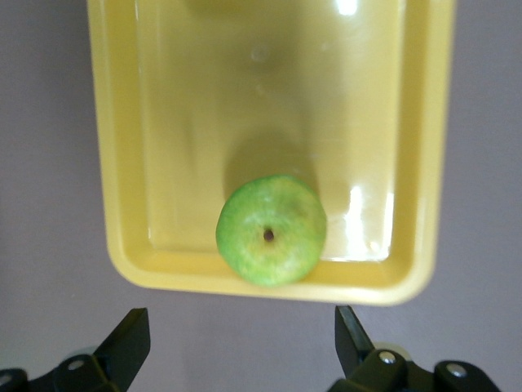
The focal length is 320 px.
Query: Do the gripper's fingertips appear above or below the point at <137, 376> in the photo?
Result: above
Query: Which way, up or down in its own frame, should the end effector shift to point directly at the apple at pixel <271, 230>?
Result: up
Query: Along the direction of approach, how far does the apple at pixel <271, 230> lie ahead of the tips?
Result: 37 millimeters
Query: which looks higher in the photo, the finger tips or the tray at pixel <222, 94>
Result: the tray at pixel <222, 94>
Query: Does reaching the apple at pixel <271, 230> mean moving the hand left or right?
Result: right
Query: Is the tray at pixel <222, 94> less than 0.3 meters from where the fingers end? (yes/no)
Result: yes
